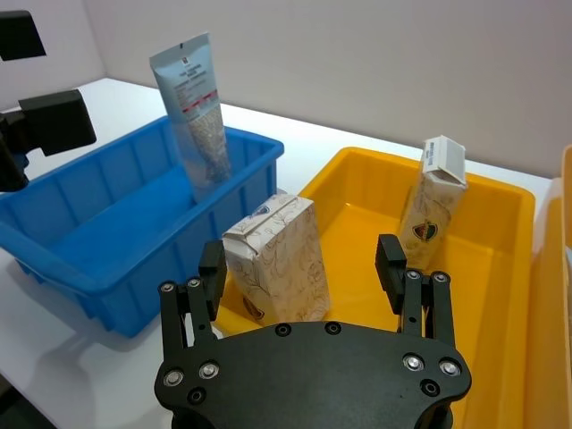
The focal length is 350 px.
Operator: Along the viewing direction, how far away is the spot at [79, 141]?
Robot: ~4.8 inches.
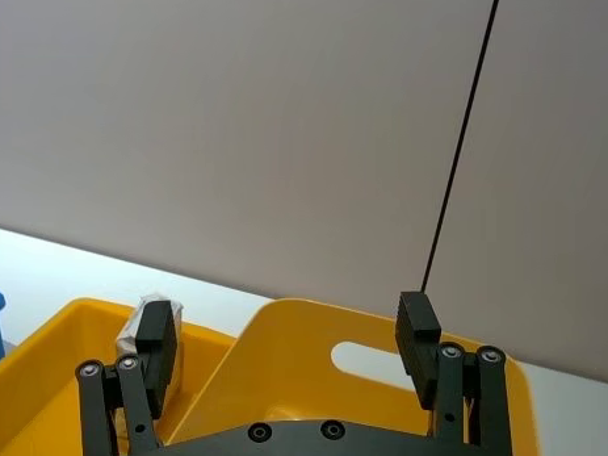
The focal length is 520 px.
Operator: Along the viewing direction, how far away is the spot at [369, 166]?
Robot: ~18.9 inches.
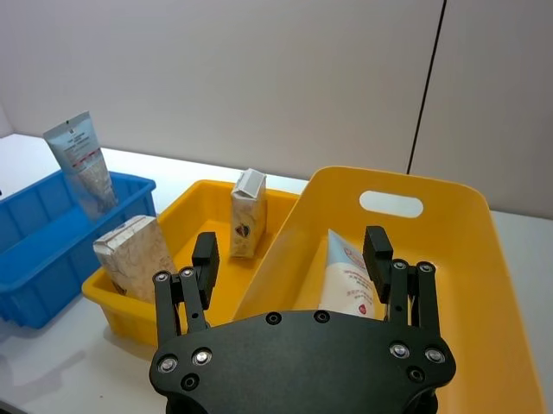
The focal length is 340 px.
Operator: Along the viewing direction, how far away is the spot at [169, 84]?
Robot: ~23.2 inches.
